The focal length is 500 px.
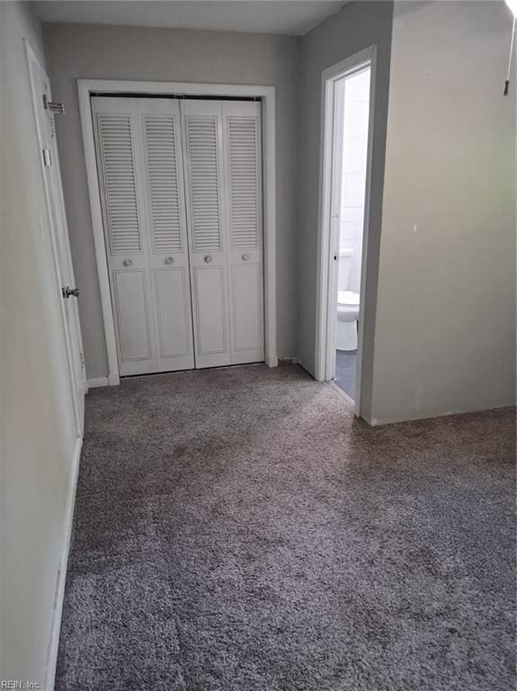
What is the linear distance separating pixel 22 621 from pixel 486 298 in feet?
9.17

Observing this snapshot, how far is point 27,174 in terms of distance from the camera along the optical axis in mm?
1941

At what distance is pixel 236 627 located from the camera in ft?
5.44

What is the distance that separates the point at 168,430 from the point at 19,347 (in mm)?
1612

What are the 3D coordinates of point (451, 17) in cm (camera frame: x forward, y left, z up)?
(246, -96, 162)

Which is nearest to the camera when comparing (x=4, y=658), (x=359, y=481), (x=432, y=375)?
(x=4, y=658)

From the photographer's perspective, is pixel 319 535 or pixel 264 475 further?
pixel 264 475

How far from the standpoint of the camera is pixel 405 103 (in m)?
2.49

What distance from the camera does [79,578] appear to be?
187 centimetres

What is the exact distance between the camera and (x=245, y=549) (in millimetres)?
2008

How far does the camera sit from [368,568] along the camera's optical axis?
1899 millimetres

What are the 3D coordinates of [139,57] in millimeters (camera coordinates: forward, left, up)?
(3182, 759, 1842)

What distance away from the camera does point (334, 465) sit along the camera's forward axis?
8.50ft

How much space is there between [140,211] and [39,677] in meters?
2.84

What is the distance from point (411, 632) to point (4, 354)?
151 cm

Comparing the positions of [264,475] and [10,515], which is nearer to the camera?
[10,515]

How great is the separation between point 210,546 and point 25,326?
1.13m

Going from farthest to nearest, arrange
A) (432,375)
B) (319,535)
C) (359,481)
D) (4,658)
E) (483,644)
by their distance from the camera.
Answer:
1. (432,375)
2. (359,481)
3. (319,535)
4. (483,644)
5. (4,658)

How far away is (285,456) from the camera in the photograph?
2684mm

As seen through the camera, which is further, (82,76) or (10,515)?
(82,76)

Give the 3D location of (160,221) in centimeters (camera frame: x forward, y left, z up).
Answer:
(355, 70, 88)

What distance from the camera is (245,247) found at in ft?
12.4

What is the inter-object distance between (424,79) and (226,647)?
8.64 feet
